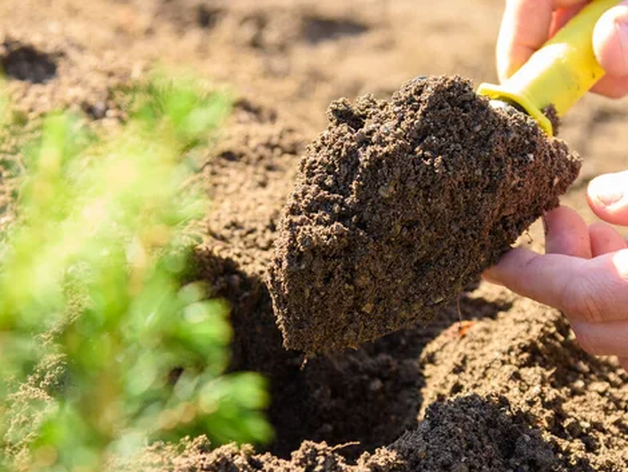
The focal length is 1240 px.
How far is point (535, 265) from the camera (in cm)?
50.1
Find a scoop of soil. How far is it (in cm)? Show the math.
Location: (406, 209)
Opposite edges: (275, 310), (529, 118)
Span in the image = sqrt((529 - 275)**2 + (310 - 118)**2) = 318 px
Actual span ~ 12.5 cm
Depth = focal length * actual span / span in the image = 1240 * 12.5 / 318 = 48.7 cm
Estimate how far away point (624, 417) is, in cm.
53.8
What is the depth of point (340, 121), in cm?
49.6
